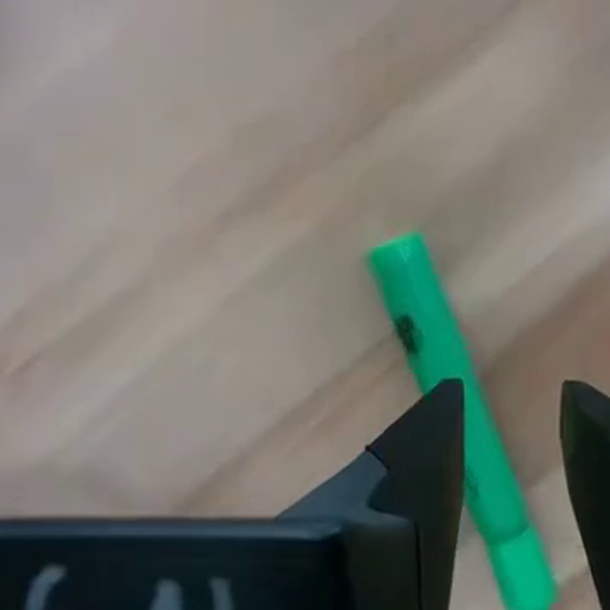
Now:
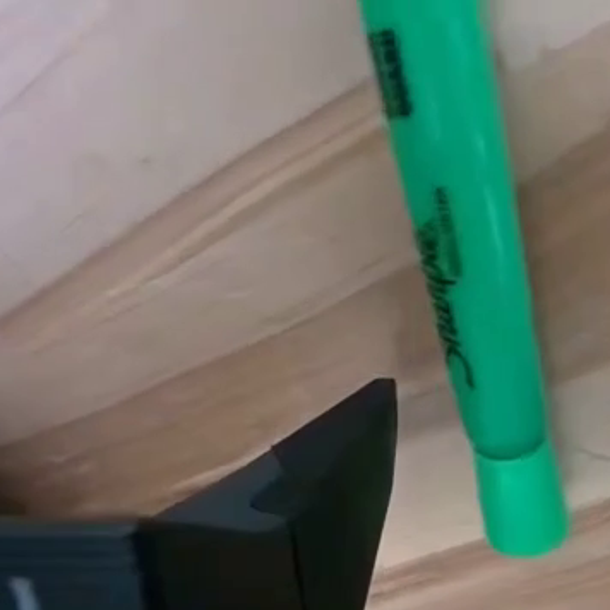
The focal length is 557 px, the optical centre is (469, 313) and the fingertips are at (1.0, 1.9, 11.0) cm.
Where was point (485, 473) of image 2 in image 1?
[495, 557]
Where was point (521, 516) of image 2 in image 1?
[523, 584]
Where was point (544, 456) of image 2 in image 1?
[528, 538]
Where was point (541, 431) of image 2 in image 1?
[524, 519]
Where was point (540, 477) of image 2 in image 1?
[531, 554]
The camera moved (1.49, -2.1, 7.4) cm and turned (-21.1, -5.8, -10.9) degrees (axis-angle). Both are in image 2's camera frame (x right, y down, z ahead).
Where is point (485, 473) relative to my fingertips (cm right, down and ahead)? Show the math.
Match in image 1: (495, 557)
Lens distortion: small
Corrected for the turn = (495, 557) rotated by (21.1, 5.8, 10.9) degrees = (523, 345)
Parallax in y = 345 - 473 = -128 px
Pixels from centre = 345 - 313 = 32 px
Depth = (focal length * move down - pixels from centre * move ahead) / parallax = (557 * (-2.1) - 32 * 7.4) / (-128) = (-1169.7 - 236.8) / (-128) = -1406.5 / (-128) = 11.0 cm
Right of the camera = (x - centre x) * depth / focal length = (485 - 469) * 11.0 / 557 = 0.3 cm
Down from the camera = (y - centre y) * depth / focal length = (473 - 313) * 11.0 / 557 = 3.2 cm
Offset = (right, down, depth) - fingertips = (0.3, 3.2, 11.0) - (1.0, 1.9, 11.0) = (-0.7, 1.3, 0.0) cm
Would the fingertips close on that exact spot? maybe
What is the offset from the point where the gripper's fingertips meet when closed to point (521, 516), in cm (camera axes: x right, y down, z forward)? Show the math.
Match in image 1: (523, 584)
Lens distortion: small
Corrected for the turn = (523, 584) rotated by (21.1, 5.8, 10.9) degrees = (543, 372)
Parallax in y = 372 - 516 = -144 px
Pixels from centre = 372 - 313 = 59 px
Depth = (focal length * move down - pixels from centre * move ahead) / parallax = (557 * (-2.1) - 59 * 7.4) / (-144) = (-1169.7 - 436.6) / (-144) = -1606.3 / (-144) = 11.2 cm
Right of the camera = (x - centre x) * depth / focal length = (521 - 469) * 11.2 / 557 = 1.0 cm
Down from the camera = (y - centre y) * depth / focal length = (516 - 313) * 11.2 / 557 = 4.1 cm
Offset = (right, down, depth) - fingertips = (1.0, 4.1, 11.2) - (1.0, 1.9, 11.0) = (0.0, 2.2, 0.2) cm
Would the fingertips close on that exact spot? no
